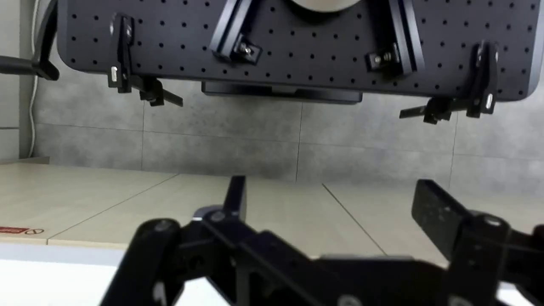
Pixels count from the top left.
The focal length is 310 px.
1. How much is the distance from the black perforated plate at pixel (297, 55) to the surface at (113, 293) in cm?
Estimated: 37.5 centimeters.
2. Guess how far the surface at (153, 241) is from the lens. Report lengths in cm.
Somewhere near 9.9 centimeters.
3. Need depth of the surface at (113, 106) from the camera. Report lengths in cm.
Approximately 122.7 centimeters.
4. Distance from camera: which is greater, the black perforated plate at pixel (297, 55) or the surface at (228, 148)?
Farther: the surface at (228, 148)
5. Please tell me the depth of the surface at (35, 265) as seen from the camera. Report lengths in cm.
Approximately 42.6 centimeters.
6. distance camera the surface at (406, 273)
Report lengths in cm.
The surface at (406, 273) sits about 9.1 centimeters away.
